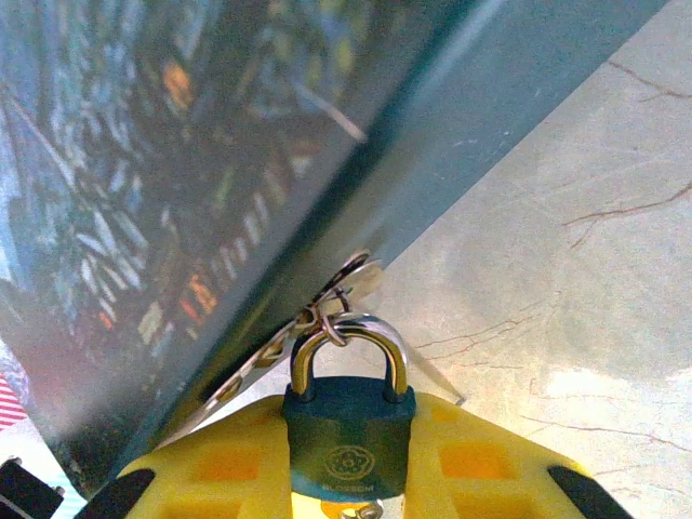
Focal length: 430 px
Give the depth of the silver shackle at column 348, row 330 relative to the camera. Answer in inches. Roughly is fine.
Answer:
3 inches
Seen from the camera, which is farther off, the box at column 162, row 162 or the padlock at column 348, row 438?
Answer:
the padlock
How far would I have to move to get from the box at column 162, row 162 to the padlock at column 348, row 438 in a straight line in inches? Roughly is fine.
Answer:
2 inches
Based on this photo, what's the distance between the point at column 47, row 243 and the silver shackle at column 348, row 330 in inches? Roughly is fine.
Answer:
2 inches
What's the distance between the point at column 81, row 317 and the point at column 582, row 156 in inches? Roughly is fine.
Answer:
4 inches
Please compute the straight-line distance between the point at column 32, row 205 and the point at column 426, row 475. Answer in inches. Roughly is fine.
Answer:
3 inches
